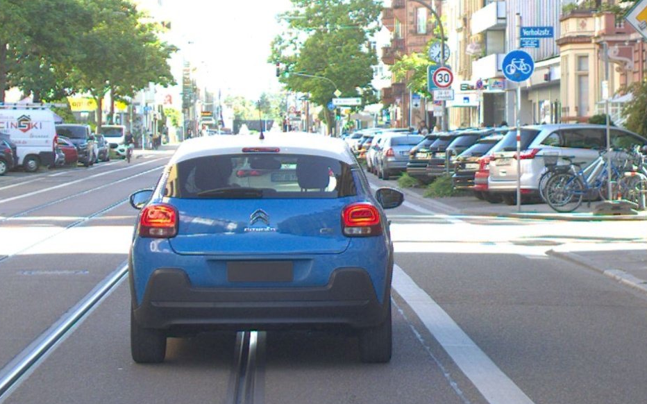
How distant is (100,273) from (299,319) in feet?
34.8

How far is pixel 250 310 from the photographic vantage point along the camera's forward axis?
14.5 metres

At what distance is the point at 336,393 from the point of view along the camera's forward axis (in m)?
13.6

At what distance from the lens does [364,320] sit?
14574mm

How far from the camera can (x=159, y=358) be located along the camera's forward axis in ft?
49.1

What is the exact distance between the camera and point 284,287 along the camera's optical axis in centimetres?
1454

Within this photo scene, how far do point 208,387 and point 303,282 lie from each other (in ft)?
3.20

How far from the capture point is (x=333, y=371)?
49.1 ft

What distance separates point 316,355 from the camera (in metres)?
15.9

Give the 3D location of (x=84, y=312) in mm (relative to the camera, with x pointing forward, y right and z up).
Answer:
(19505, -1959, -896)

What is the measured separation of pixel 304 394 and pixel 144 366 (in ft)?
5.73

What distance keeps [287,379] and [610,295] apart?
8.11 metres

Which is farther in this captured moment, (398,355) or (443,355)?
(443,355)

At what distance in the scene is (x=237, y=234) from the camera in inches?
577

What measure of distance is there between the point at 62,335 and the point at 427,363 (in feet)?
11.1

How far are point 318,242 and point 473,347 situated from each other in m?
2.33

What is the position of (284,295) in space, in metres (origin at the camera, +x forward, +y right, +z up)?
(14.52, -0.24, -0.57)

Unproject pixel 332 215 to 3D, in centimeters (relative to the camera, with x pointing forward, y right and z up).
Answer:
(1467, 5, -8)

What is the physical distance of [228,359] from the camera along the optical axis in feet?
51.9
